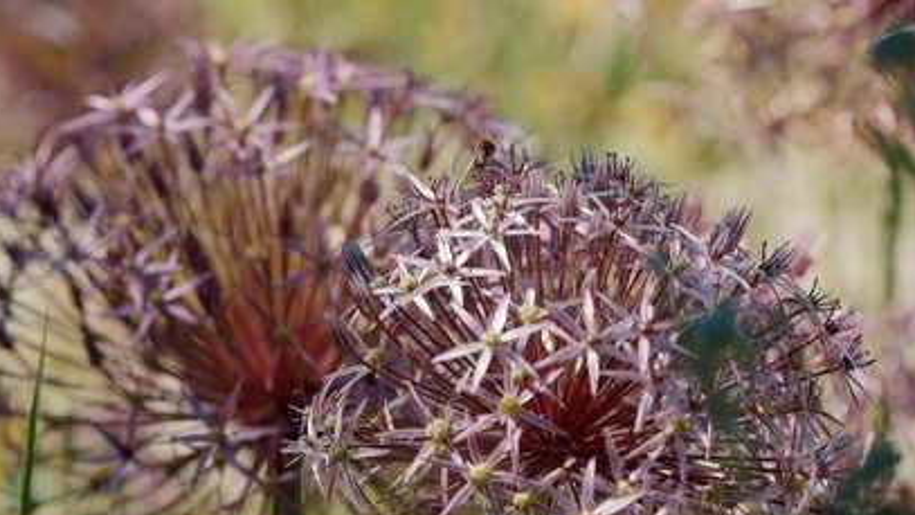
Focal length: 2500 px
[request] between point 455,199 and point 747,43 which is further from camera
A. point 747,43 B. point 455,199
[reply] A
[request] Need depth of the dried allium flower globe at 203,273 from the camera.
A. 1.45 m B. 0.86 m
[reply] B
[request] How far does the green stem at 891,232 lie from the point of view of this shot?
A. 4.45 m B. 0.93 m C. 1.56 m D. 2.64 m
[reply] B
[request] What's the camera's distance to point 785,55?
A. 1.10 m B. 0.59 m
[reply] A
[request] Camera distance of point 351,439?
A. 0.74 m B. 0.34 m
[reply] A
[request] Find the distance between point 747,43 and the green stem at 891,232.
A. 0.44 m B. 0.09 m C. 0.20 m
[reply] C
